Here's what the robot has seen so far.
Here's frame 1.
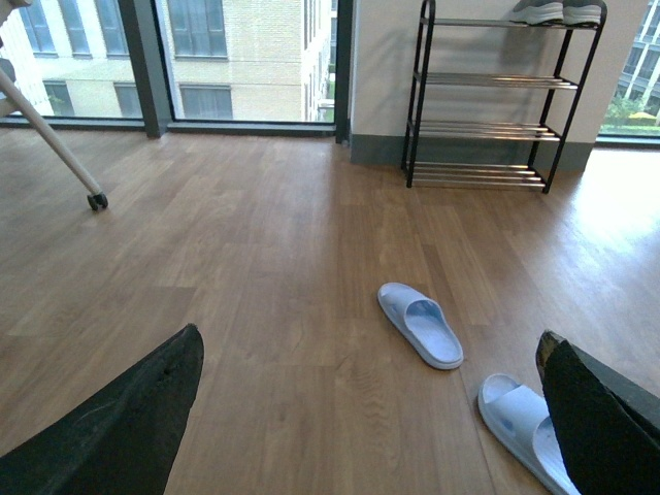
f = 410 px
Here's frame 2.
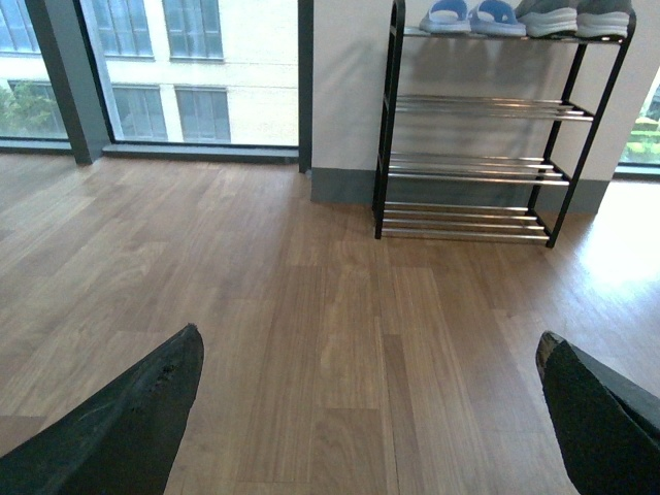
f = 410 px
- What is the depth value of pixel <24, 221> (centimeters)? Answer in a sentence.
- The photo places pixel <24, 221> at a depth of 119.8 centimeters.
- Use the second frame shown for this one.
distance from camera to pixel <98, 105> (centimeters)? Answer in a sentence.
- The z-distance from the camera to pixel <98, 105> is 168.0 centimeters.
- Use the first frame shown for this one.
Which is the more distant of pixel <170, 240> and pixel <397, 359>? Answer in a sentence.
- Ranking pixel <170, 240> and pixel <397, 359> by depth, the farther comes out as pixel <170, 240>.
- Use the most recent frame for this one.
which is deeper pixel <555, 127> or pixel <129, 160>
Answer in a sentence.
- Between pixel <555, 127> and pixel <129, 160>, the object deeper in the scene is pixel <129, 160>.
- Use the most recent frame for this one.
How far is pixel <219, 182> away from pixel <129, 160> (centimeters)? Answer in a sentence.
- The segment joining pixel <219, 182> and pixel <129, 160> has a length of 46.0 centimeters.
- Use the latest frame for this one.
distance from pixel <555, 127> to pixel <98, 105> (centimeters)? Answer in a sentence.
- A straight line from pixel <555, 127> to pixel <98, 105> would be 172.2 centimeters long.
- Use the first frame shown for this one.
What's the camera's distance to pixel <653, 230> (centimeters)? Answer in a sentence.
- The distance between the camera and pixel <653, 230> comes out to 118.9 centimeters.
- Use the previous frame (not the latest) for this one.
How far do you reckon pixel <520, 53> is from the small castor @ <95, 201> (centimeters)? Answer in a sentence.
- From pixel <520, 53> to the small castor @ <95, 201> it is 144.6 centimeters.
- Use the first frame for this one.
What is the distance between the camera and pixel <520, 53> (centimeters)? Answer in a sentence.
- Pixel <520, 53> sits 135.8 centimeters from the camera.
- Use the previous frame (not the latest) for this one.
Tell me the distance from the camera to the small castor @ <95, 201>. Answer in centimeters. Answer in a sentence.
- The small castor @ <95, 201> is at a depth of 124.5 centimeters.
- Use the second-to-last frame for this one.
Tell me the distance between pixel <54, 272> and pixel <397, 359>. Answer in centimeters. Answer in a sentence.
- Pixel <397, 359> lies at a distance from pixel <54, 272> of about 81.5 centimeters.
